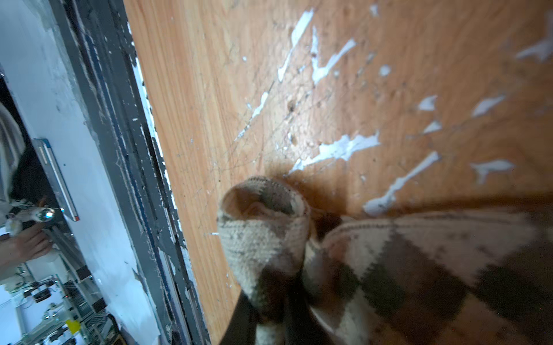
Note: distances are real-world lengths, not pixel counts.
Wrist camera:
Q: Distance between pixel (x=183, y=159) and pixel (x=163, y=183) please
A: 4.7 centimeters
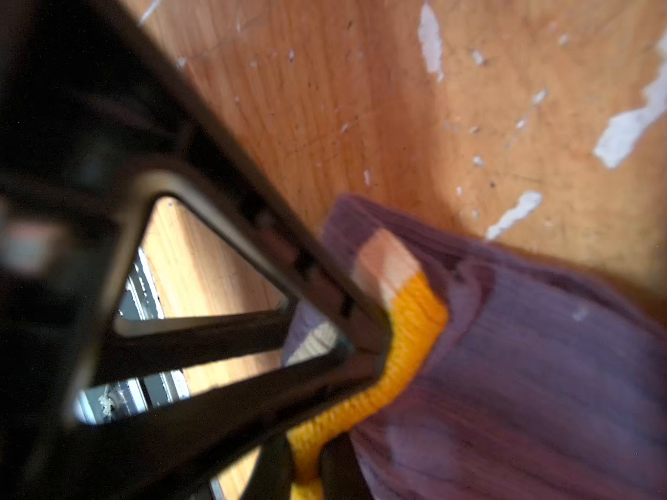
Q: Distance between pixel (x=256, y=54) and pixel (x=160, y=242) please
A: 8.8 centimeters
